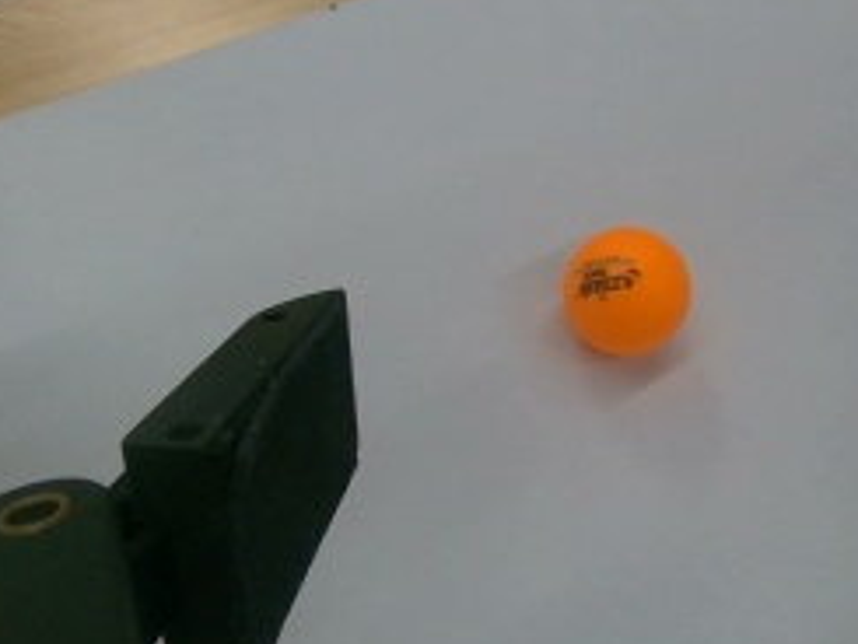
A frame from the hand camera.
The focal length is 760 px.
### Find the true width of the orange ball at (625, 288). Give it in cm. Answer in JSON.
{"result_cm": 3.7}

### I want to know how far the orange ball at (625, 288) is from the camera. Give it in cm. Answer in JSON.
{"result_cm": 22.2}

